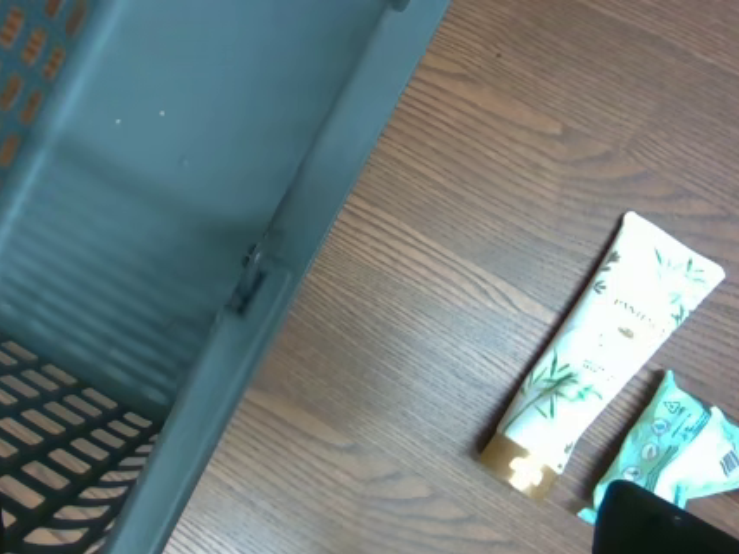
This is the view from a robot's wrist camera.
the small barcode at pixel x=731, y=461 fingertip range (millimeters) ... 396
distance camera to the tube at pixel x=655, y=279 (millimeters) ... 384
distance from fingertips to the teal packet at pixel x=689, y=456 (millimeters) ... 372
the basket at pixel x=47, y=173 camera distance (millimeters) ... 436
the tube at pixel x=655, y=279 lateral offset from jaws (millimeters) ... 251 right
